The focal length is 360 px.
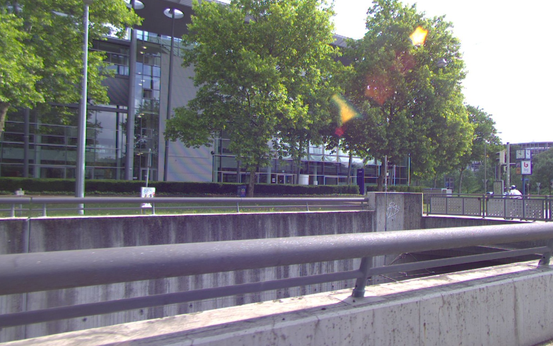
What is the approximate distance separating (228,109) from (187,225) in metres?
15.8

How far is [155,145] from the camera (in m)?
44.9

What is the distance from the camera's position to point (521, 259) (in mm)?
16626

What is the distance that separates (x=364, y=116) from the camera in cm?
3180

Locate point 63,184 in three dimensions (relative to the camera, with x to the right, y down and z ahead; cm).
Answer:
(-1551, 83, 2746)

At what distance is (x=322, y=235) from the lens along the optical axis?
11382mm

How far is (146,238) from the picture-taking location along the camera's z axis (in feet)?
29.3

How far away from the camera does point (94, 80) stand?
1893 centimetres

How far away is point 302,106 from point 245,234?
12930mm

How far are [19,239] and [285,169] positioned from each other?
4341 centimetres

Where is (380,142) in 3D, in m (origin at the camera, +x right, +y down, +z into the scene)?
(7.78, -2.16, 26.72)

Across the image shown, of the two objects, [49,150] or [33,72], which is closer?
[33,72]

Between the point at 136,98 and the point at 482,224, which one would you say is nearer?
the point at 482,224

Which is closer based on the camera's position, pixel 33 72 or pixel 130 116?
pixel 33 72

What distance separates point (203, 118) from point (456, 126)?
62.5ft

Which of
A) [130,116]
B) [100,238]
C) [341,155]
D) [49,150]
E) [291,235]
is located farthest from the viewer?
[341,155]

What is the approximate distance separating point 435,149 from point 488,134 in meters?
37.1

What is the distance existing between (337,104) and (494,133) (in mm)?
46671

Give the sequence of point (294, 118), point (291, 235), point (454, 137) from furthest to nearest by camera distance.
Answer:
point (454, 137) → point (294, 118) → point (291, 235)

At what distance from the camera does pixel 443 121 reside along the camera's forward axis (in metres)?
28.3

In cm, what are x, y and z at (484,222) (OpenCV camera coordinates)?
(738, 170, 1253)

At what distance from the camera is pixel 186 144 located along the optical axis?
42740 mm

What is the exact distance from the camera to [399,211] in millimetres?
12903
